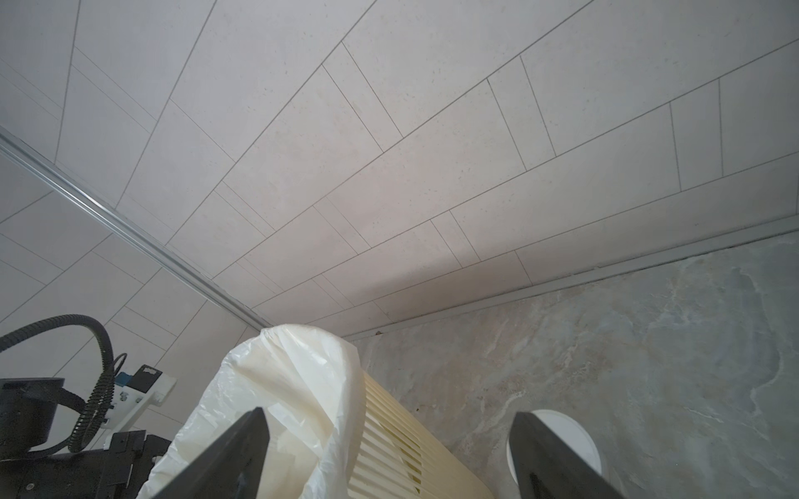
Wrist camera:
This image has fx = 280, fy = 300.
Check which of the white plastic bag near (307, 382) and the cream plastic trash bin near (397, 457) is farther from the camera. the white plastic bag
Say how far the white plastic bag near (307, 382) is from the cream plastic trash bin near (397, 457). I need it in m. 0.138 m
